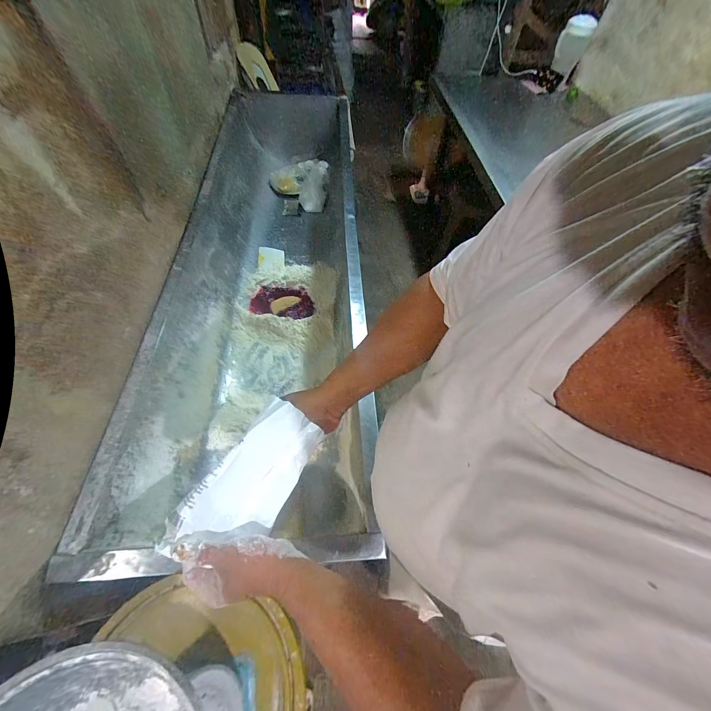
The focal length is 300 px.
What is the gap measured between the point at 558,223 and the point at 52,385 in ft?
2.373

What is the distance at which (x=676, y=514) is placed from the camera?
0.118m

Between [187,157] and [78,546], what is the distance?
103.7 cm

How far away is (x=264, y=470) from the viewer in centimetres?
38.1

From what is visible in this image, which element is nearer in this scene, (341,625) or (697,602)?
(697,602)

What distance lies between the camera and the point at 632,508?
0.129 metres

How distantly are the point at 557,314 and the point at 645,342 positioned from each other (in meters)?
0.044

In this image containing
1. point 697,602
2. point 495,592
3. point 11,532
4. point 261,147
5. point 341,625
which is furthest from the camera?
point 261,147

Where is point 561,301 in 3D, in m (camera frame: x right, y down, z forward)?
(0.125, -0.033, 0.183)

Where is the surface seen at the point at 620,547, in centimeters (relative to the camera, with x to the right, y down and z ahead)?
(11.3, 8.2, 12.8)

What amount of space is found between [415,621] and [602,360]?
0.305 metres

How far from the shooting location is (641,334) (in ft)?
0.486

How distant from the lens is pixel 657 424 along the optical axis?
0.135 m

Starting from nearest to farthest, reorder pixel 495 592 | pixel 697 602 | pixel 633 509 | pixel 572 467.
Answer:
pixel 697 602
pixel 633 509
pixel 572 467
pixel 495 592

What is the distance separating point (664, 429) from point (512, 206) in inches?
8.02

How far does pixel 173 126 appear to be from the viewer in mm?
861

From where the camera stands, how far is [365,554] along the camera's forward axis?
49.5cm

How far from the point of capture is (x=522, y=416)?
0.195 m

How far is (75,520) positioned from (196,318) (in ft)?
1.737

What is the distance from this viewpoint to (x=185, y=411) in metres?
0.766

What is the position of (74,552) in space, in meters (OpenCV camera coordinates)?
(-0.449, 0.315, 0.479)

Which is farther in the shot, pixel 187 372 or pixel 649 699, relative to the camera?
pixel 187 372

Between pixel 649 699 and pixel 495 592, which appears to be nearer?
pixel 649 699
